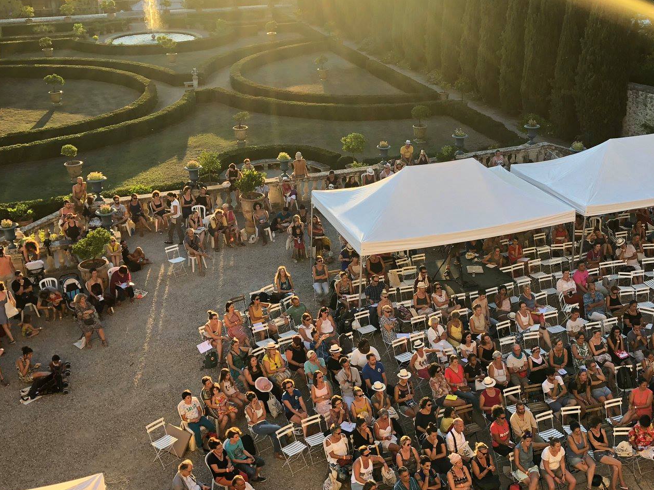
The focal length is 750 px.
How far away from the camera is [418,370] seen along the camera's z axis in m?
11.7

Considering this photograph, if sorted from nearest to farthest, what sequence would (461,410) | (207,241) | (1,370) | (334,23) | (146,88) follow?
(461,410)
(1,370)
(207,241)
(146,88)
(334,23)

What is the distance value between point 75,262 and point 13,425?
5.62 m

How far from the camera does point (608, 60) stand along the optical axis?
81.0ft

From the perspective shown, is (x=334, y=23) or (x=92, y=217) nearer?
(x=92, y=217)

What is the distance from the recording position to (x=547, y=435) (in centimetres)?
1010

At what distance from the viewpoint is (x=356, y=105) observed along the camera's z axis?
3253cm

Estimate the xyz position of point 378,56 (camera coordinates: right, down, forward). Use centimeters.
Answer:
(293, -1051, 4212)

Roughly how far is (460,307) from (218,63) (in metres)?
32.4

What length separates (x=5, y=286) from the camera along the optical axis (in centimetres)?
1534

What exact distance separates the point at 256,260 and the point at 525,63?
15970 mm

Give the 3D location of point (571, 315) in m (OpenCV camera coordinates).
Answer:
(4.14, 1.20, 12.40)

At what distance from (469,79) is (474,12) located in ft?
9.30

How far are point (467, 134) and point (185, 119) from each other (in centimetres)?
1249

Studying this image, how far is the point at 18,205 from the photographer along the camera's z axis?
72.9ft

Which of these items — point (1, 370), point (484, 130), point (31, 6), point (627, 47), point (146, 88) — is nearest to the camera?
point (1, 370)

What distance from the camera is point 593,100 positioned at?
25084 mm

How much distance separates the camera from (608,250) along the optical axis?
596 inches

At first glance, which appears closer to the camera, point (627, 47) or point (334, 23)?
point (627, 47)

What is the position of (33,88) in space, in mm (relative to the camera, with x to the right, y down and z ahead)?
(-14973, -8020, 40059)

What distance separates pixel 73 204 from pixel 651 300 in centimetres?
1320

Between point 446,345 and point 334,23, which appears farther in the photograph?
point 334,23

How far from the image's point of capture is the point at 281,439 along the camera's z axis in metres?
11.0
